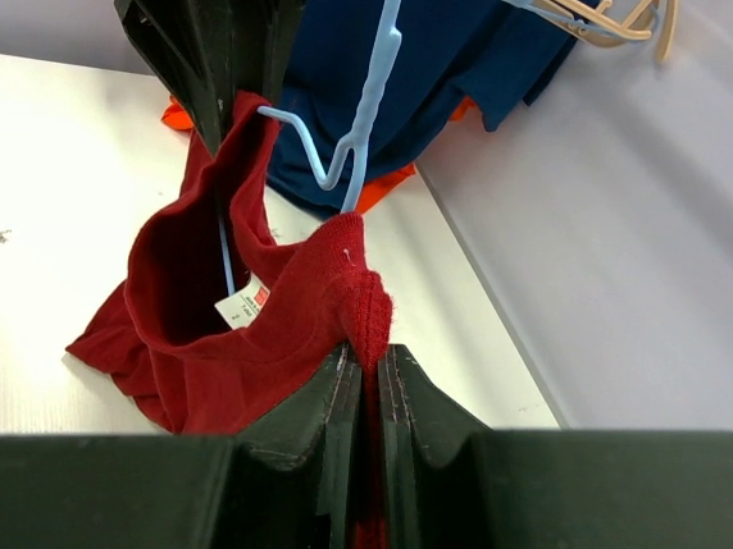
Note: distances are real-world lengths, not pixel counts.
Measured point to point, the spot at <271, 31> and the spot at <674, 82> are 483 mm apart.
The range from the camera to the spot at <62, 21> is 629 mm.
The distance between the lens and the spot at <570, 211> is 643 mm.
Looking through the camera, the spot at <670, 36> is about 518 mm away.
